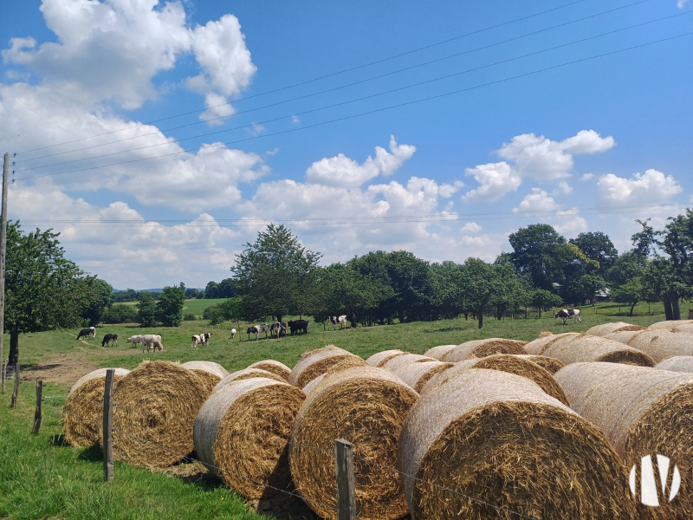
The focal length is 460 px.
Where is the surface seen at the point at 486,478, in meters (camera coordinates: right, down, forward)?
(1.34, 2.09, 4.45)

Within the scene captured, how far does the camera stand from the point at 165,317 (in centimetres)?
7012

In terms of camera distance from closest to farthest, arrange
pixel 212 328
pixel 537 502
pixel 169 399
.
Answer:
pixel 537 502 < pixel 169 399 < pixel 212 328

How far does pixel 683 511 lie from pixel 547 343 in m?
6.54

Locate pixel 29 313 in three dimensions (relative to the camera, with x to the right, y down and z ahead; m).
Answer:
(-16.92, 2.85, 24.80)

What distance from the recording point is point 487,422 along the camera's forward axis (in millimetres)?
4453

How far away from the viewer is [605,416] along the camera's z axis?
5.48m

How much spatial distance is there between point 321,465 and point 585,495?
295 centimetres

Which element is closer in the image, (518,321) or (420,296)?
(518,321)

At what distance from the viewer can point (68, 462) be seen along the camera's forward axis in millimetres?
7500

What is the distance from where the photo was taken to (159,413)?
26.7 feet

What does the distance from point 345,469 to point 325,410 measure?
198 cm

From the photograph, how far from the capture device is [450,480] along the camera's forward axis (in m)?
4.44

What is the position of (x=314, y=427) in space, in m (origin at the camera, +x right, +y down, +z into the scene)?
(-0.40, 2.13, 5.89)

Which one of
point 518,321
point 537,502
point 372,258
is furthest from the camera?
point 372,258

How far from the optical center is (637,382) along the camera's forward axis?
5492 mm

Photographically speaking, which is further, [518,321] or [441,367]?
[518,321]

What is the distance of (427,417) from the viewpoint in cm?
489

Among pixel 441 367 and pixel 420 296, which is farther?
pixel 420 296

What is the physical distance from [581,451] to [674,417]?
1401 mm

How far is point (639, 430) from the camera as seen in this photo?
493cm

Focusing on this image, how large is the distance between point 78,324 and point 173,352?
5616mm

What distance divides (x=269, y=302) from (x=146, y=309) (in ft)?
120
